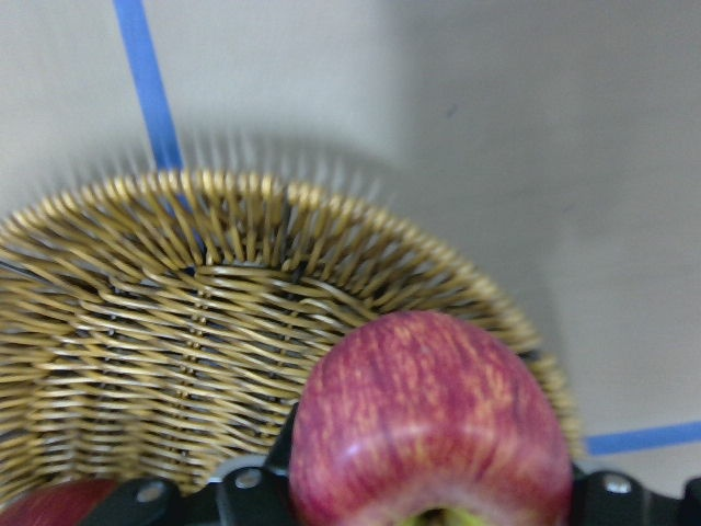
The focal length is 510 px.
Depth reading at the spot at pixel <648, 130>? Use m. 0.177 m
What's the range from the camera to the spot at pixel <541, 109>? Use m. 0.175 m
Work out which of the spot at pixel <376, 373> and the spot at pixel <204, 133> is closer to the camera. The spot at pixel <376, 373>
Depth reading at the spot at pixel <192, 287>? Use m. 0.190 m
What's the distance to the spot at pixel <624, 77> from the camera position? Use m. 0.171 m
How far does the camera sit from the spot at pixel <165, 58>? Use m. 0.169 m
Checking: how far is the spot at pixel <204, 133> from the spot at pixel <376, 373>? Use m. 0.110 m
